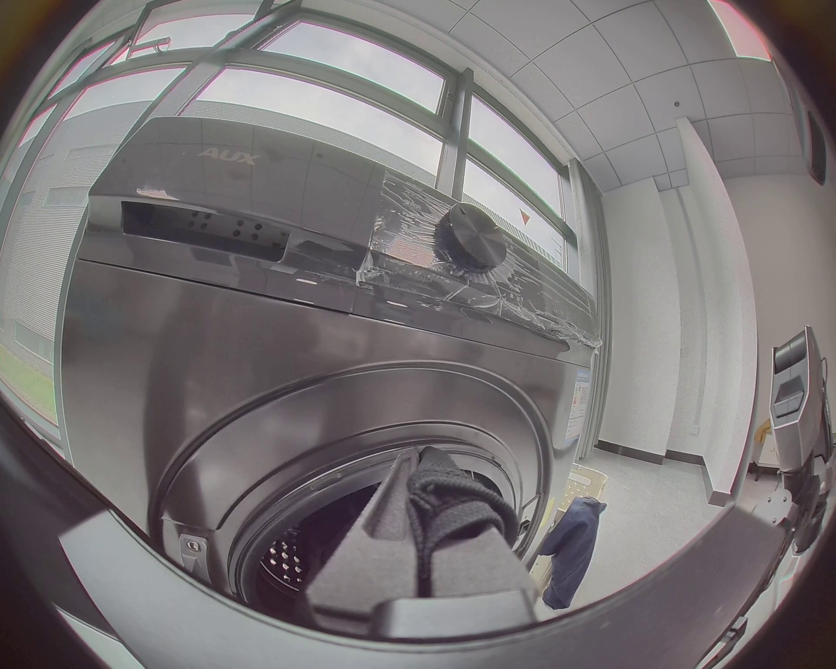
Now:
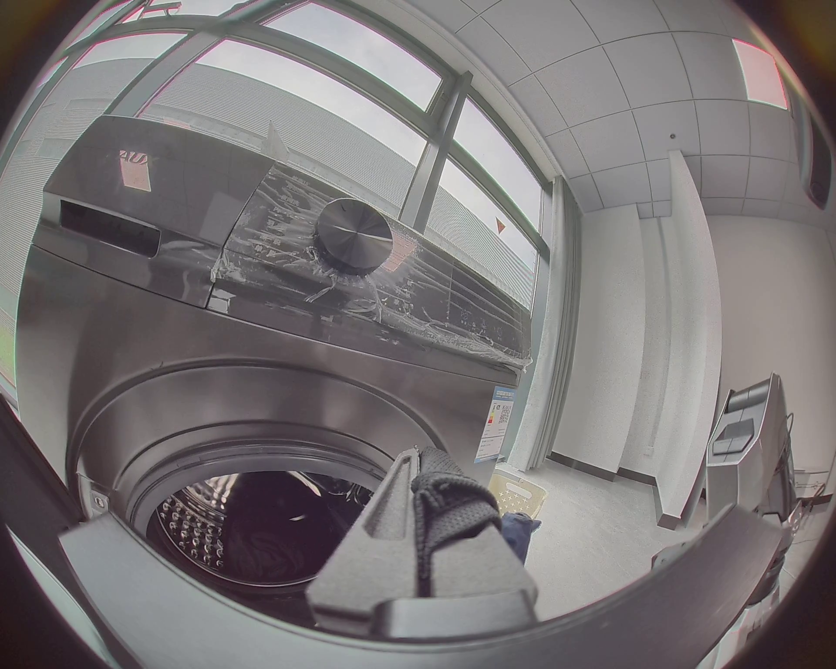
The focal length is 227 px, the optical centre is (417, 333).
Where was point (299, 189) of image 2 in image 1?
[416, 194]
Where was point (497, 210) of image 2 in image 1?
[519, 202]
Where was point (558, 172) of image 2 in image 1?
[572, 155]
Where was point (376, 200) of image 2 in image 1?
hidden
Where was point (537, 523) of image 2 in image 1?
[603, 505]
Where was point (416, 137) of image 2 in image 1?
[432, 141]
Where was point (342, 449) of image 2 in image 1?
[469, 441]
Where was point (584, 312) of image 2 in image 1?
[617, 293]
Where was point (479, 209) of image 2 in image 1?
[503, 203]
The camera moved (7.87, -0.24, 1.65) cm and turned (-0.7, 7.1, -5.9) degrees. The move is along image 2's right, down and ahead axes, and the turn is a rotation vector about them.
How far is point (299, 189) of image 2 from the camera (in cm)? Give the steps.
Match in image 1: (416, 194)
Lens distortion: too large to triangulate
Estimated depth ~ 14.0 cm
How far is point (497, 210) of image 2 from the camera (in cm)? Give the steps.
Match in image 1: (519, 202)
Lens distortion: too large to triangulate
Estimated depth ~ 151.4 cm
